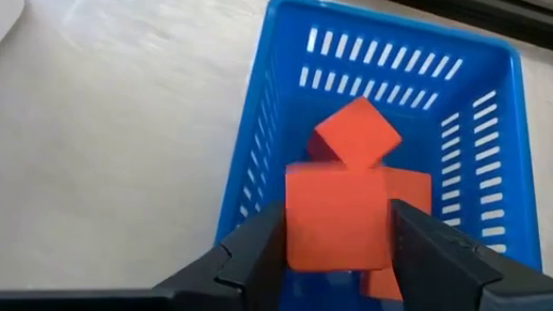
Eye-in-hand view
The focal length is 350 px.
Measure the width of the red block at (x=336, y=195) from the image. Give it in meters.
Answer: 0.028
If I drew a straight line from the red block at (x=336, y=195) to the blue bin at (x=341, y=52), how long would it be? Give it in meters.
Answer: 0.095
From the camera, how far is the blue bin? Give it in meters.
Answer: 0.168
